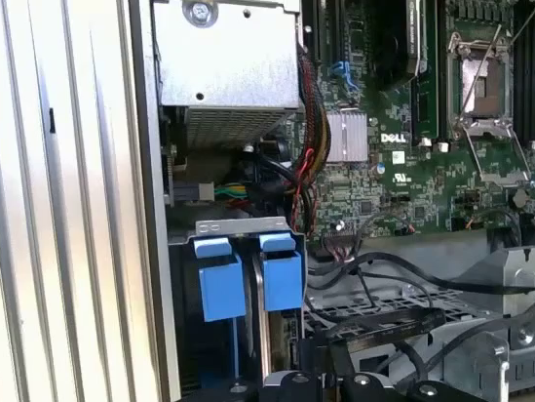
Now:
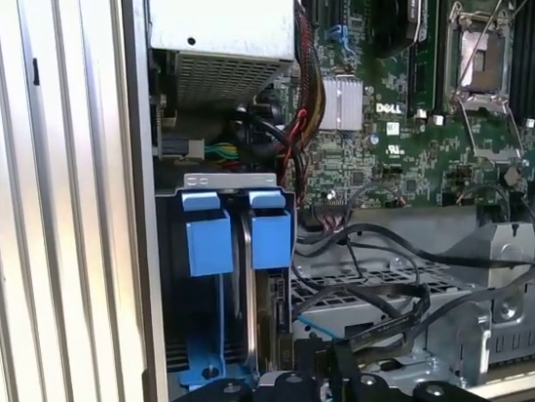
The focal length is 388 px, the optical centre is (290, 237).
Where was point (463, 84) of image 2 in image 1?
[466, 110]
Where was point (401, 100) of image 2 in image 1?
[406, 130]
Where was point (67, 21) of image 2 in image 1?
[81, 72]
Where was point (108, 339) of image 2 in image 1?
[123, 377]
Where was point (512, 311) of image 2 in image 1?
[529, 337]
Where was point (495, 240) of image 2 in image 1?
[507, 266]
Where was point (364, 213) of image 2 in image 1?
[374, 241]
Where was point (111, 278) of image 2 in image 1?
[125, 316]
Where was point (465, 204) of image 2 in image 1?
[475, 228]
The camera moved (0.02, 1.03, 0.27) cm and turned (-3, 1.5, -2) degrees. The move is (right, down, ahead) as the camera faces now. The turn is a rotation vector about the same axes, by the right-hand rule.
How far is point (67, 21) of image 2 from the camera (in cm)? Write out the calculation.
Match in image 1: (81, 72)
Lens distortion: small
Without the rotation = (81, 72) rotated by (3, -1.5, 2) degrees = (69, 37)
Parallax in y = 37 - 21 = 16 px
Pixels from centre = 37 - 237 = -200 px
Depth = (focal length * move down - pixels from centre * move ahead) / parallax = (388 * 1.03 - (-200) * 0.27) / 16 = (399.64 - (-54)) / 16 = 453.64 / 16 = 28.4 cm
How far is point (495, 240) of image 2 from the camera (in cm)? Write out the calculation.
Match in image 1: (507, 266)
Lens distortion: small
Without the rotation = (507, 266) rotated by (3, -1.5, 2) degrees = (492, 253)
Parallax in y = 253 - 240 = 13 px
Pixels from centre = 253 - 237 = 16 px
Depth = (focal length * move down - pixels from centre * move ahead) / parallax = (388 * 1.03 - 16 * 0.27) / 13 = (399.64 - 4.32) / 13 = 395.32 / 13 = 30.4 cm
